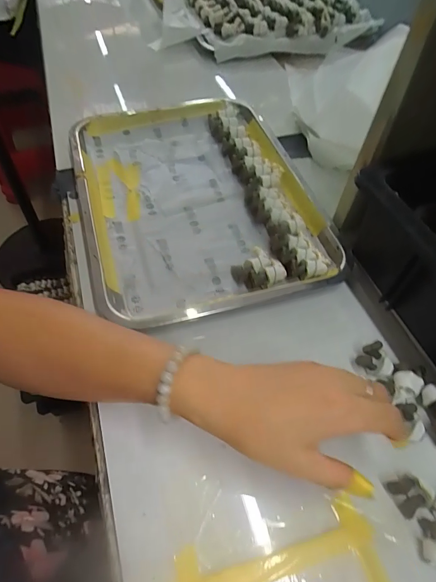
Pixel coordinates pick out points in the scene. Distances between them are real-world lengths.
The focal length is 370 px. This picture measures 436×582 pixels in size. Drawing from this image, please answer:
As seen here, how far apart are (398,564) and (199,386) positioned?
188mm

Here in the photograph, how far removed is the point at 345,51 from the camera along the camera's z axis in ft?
2.35

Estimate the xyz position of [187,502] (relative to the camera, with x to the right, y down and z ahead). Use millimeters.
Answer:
(-23, 158, 261)

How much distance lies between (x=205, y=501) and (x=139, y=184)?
0.37 metres

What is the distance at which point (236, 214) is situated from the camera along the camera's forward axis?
1.430 feet

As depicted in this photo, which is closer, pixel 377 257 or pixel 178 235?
pixel 377 257

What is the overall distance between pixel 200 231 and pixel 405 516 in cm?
32.4

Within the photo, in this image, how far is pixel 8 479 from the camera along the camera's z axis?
384mm

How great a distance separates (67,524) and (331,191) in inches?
19.00

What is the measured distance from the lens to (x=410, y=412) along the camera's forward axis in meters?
0.29

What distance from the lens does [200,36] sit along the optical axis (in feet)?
2.24

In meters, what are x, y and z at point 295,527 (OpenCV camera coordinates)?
(0.055, 0.171, 0.255)

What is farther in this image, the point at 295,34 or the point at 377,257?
the point at 295,34

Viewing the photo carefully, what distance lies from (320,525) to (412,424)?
0.354 ft

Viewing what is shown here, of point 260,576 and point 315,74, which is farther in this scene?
point 315,74

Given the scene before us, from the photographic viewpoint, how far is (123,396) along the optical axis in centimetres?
25.3

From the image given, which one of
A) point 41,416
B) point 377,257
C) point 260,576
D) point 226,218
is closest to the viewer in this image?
point 260,576

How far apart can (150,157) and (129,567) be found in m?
0.45

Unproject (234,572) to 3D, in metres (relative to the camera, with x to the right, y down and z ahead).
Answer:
(0.011, 0.190, 0.234)

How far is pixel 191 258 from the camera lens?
39.7 centimetres

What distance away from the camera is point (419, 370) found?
1.048 feet

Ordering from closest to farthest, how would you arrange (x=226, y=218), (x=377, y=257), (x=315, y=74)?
1. (x=377, y=257)
2. (x=226, y=218)
3. (x=315, y=74)

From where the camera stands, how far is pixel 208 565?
237 mm
